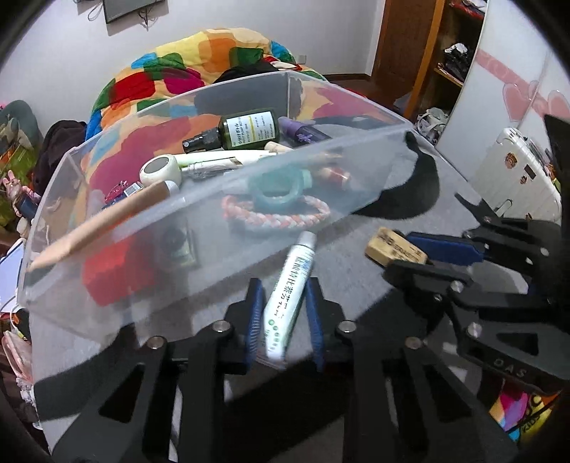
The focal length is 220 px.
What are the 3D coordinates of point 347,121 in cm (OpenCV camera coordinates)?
(5.3, -9.3, 16.7)

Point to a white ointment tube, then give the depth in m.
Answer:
(290, 295), 0.115 m

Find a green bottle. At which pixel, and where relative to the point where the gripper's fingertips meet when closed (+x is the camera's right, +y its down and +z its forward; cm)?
(249,128), offset (-3.3, -12.7, 5.3)

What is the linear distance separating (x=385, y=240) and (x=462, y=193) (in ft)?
0.49

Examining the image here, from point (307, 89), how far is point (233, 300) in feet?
0.66

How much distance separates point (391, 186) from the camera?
18.7 centimetres

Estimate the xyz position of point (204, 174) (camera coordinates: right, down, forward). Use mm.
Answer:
(-74, -51, 187)

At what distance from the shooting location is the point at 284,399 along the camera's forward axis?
0.09m

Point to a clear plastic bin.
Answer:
(200, 221)

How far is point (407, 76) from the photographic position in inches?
55.94

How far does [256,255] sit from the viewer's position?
0.433 ft

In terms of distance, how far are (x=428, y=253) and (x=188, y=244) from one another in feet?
0.48

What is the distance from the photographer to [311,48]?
1.45m

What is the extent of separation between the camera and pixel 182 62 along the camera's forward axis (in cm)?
52.0

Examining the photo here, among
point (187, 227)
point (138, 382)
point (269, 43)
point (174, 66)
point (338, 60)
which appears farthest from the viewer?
point (338, 60)

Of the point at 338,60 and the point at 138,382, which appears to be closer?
the point at 138,382

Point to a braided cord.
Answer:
(278, 217)

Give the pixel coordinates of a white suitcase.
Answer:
(516,171)

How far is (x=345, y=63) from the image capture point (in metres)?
1.70

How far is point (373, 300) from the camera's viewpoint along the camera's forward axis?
0.12m

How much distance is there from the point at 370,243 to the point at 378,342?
0.08 metres

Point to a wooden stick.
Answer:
(96, 222)
